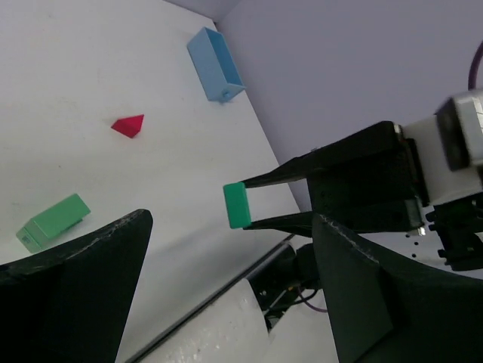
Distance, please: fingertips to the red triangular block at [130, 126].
Close to 41.9 centimeters.

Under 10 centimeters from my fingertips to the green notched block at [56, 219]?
No

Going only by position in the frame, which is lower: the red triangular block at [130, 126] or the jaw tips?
In the frame, the jaw tips appear lower than the red triangular block at [130, 126].

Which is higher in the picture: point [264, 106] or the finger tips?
Point [264, 106] is higher in the picture.

